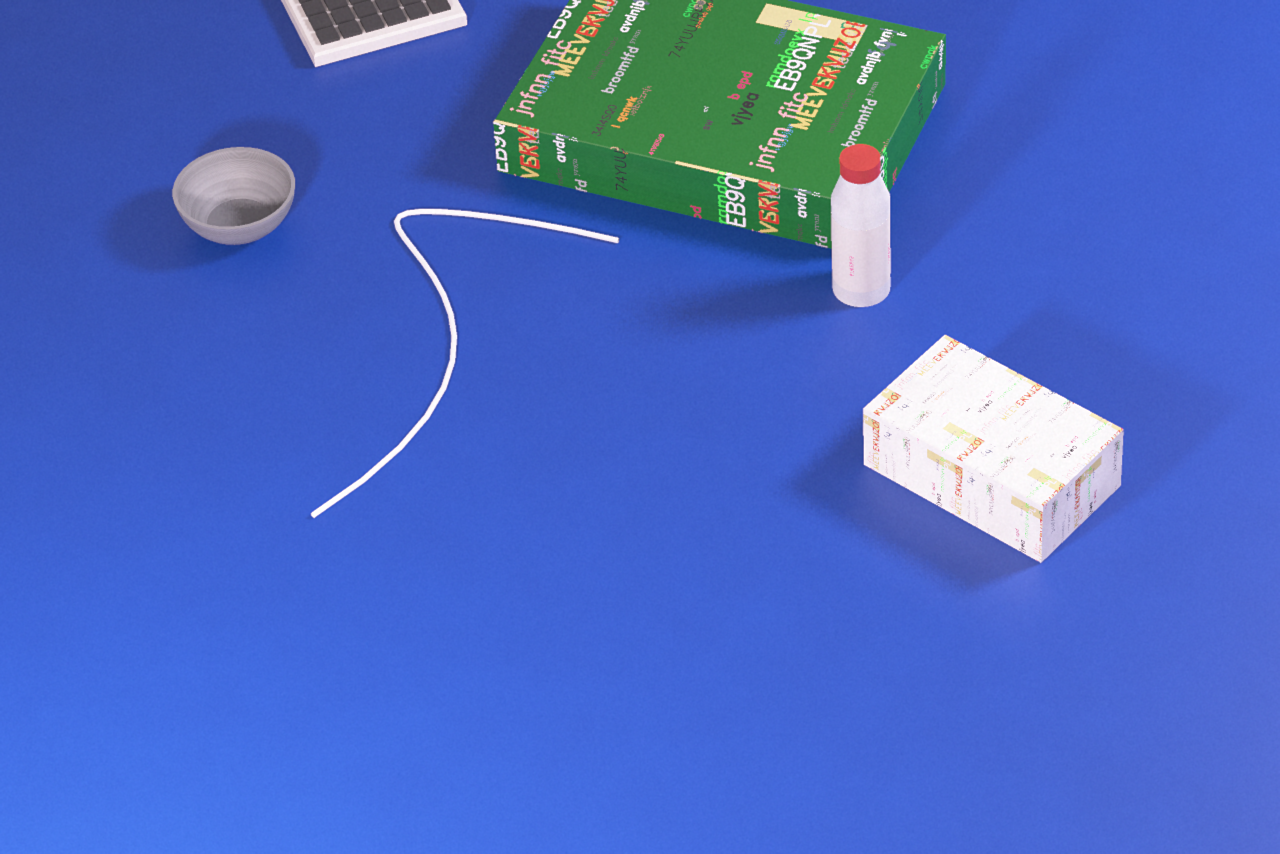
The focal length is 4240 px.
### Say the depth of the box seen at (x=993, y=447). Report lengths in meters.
3.01 m

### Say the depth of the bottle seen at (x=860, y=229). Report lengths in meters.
3.14 m

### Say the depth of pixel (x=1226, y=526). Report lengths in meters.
3.02 m

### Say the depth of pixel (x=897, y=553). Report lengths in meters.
3.02 m

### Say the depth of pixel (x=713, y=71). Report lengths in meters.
3.32 m

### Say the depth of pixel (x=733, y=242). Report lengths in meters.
3.26 m

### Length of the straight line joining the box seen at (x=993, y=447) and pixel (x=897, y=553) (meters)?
0.10 m

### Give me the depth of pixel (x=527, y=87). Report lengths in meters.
3.32 m

